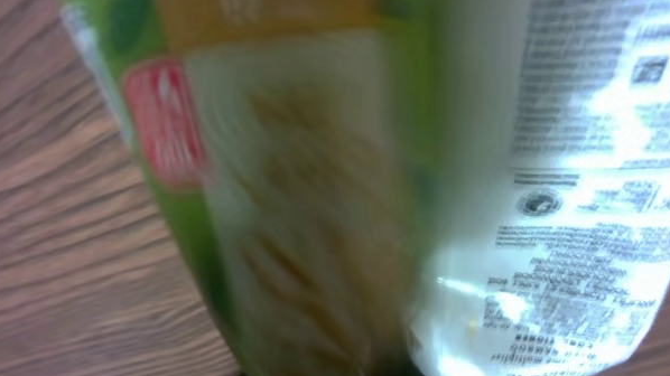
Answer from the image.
| the surface at (662, 334) farther than the surface at (558, 254) by | 3.0 cm |
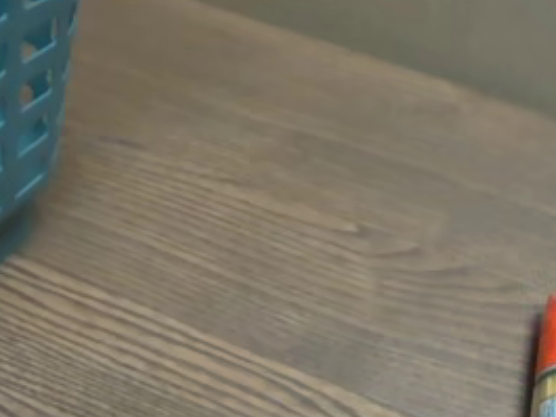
| the surface at (217, 281) farther than the surface at (36, 24) by | 9.0 cm |
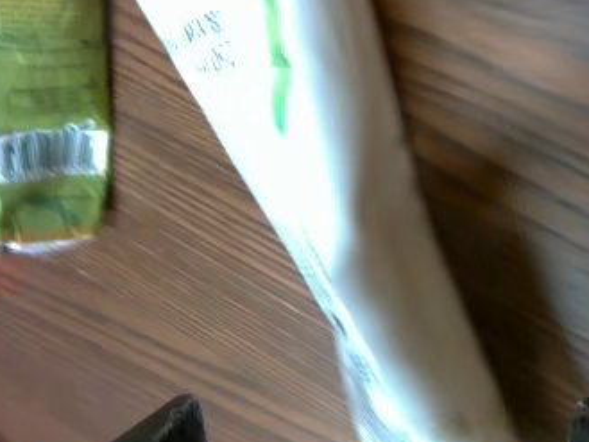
| the surface at (217, 364) farther than the surface at (423, 111) by | 9.8 cm |
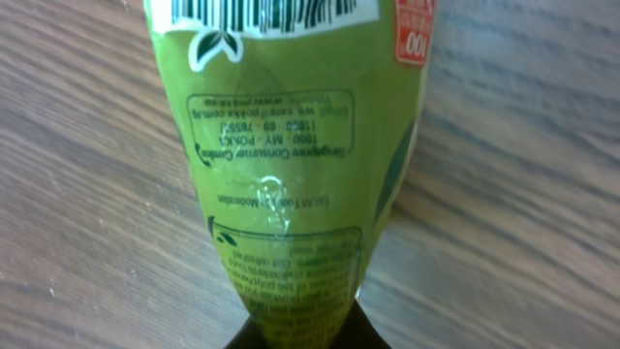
| the surface at (109, 327) farther than the surface at (387, 333) by | 3.7 cm |
